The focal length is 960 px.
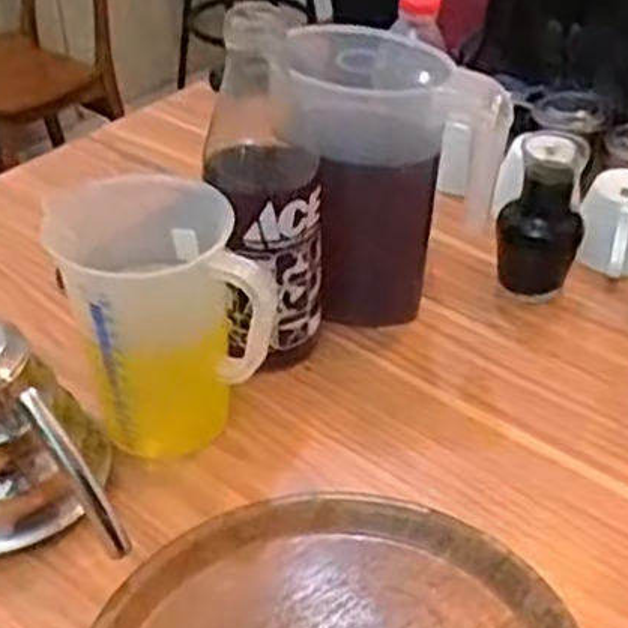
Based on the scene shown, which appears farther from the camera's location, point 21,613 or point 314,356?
point 314,356

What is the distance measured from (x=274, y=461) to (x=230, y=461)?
0.032 metres

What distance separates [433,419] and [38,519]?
0.294 meters

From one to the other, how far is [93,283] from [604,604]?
0.375m

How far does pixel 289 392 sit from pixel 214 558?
17.9 centimetres

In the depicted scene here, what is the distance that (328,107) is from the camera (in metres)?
0.739

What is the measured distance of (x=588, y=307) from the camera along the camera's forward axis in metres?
0.827

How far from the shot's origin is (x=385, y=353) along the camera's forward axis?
0.779 metres

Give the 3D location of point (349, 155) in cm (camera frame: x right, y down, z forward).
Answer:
(2.9, -12.5, 79.3)

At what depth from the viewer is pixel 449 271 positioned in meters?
0.872

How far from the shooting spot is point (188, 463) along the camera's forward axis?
0.678m

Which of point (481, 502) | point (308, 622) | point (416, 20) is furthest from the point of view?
point (416, 20)

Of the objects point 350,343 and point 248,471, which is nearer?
point 248,471

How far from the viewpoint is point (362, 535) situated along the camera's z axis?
0.615m

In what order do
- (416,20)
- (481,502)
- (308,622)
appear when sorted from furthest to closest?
(416,20) > (481,502) > (308,622)

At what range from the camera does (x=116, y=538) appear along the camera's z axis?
0.563 m

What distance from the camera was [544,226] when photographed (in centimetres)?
77.9

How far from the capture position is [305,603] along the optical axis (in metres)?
0.578

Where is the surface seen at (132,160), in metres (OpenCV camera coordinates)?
(-0.185, -0.154, 1.017)

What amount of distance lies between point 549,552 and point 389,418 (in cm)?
16.4

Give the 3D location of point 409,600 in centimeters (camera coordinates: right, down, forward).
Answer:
(6.0, 17.9, 57.8)

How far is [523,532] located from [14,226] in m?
0.560

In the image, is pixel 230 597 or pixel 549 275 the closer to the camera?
pixel 230 597
